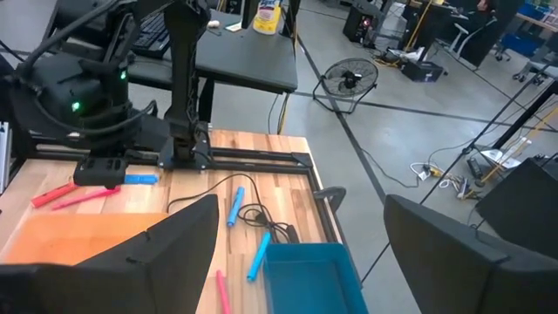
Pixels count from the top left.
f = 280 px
**Question:** How far back from the lens is the point at column 146, row 93? (in mm) Number only.
**Answer:** 2285

**Question:** How far back from the lens is the point at column 82, row 301? (in mm) Number only.
**Answer:** 40

**Question:** How far back from the lens is the point at column 353, row 25? (in mm) Number only.
**Answer:** 5029

**Question:** How far back from the lens is the point at column 34, row 205? (in mm) Number only.
**Answer:** 588

